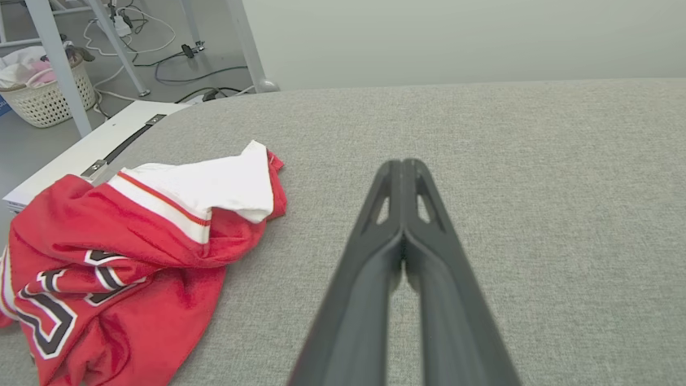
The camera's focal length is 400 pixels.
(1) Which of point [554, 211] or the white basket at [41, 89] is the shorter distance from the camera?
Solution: point [554, 211]
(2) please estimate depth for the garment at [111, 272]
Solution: 24.3 cm
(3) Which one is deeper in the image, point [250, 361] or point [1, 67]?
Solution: point [1, 67]
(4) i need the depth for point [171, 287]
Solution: 26.1 cm
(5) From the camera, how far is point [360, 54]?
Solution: 67.4 cm
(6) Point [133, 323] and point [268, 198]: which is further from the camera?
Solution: point [268, 198]
